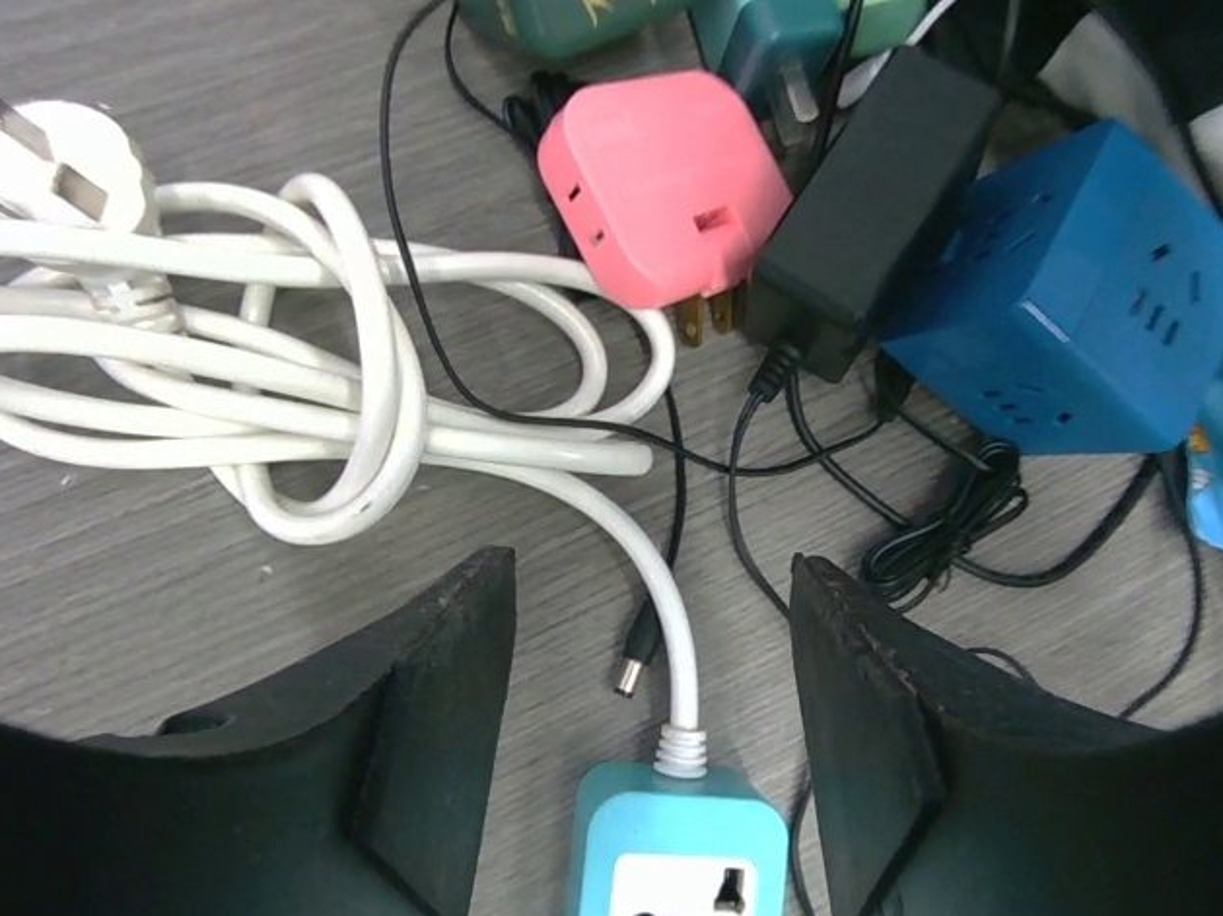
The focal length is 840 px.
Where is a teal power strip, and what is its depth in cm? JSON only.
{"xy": [681, 858], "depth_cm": 19.5}
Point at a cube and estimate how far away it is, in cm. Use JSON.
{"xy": [1083, 290], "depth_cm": 19.0}
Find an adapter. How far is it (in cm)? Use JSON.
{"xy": [872, 205], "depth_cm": 19.5}
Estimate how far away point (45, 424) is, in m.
0.20
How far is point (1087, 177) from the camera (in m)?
0.19
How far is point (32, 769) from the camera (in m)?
0.04
